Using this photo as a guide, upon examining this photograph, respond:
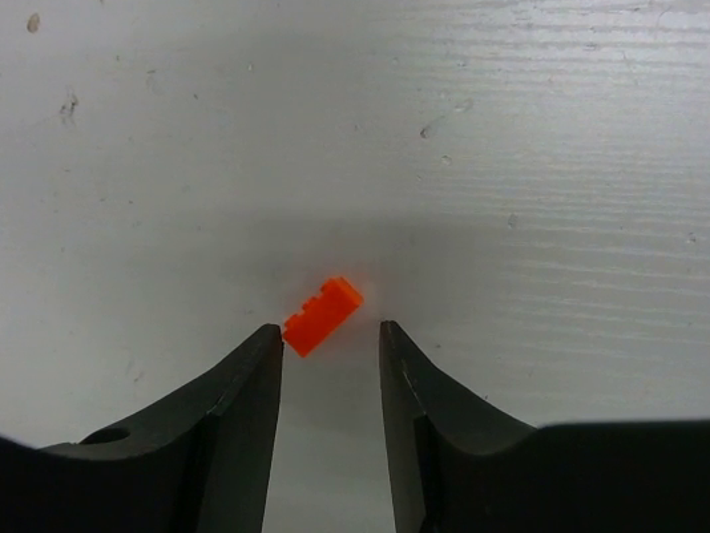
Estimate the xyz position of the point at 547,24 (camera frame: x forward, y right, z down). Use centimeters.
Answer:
(13.1, 4.8, -6.0)

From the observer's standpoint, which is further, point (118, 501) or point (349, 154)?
point (349, 154)

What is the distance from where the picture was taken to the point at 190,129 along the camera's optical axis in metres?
0.15

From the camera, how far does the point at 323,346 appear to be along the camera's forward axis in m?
0.16

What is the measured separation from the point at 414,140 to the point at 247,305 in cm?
7.0

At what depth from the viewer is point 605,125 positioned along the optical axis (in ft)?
0.44

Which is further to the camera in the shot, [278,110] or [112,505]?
[278,110]

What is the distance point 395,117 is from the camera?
14.2 cm

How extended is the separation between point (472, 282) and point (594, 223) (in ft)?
0.12

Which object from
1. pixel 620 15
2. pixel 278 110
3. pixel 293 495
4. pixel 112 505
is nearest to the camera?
pixel 112 505

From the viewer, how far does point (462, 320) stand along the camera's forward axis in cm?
14.9

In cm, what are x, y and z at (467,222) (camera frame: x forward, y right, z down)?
(14.4, 3.1, -1.2)

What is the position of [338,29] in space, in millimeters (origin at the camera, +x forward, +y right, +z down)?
(141, -5, -64)

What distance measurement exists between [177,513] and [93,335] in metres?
0.13

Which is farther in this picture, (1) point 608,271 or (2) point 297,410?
(2) point 297,410

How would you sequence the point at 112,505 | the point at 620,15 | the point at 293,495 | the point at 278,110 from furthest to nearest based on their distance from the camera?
the point at 293,495, the point at 278,110, the point at 620,15, the point at 112,505

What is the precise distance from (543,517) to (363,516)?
150mm

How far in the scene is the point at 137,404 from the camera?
0.18 m

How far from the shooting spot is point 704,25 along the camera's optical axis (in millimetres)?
125

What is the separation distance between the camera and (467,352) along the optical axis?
0.495ft

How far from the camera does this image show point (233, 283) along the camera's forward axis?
16.1 centimetres

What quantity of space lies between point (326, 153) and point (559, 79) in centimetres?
6.3

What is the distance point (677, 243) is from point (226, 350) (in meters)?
0.13
